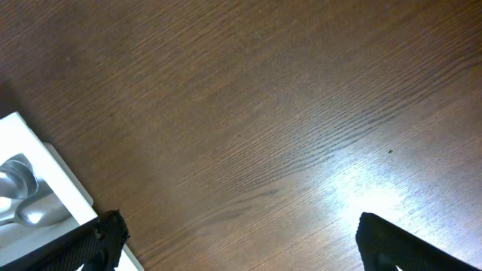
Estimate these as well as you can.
Relative to the gripper, how far over to the left or right is the spoon at pixel x=41, y=211? Answer: 20.4 cm to the left
Along the gripper's pointing direction, how far is the fingertip plane from the spoon at pixel x=41, y=211? Answer: 12.0 cm
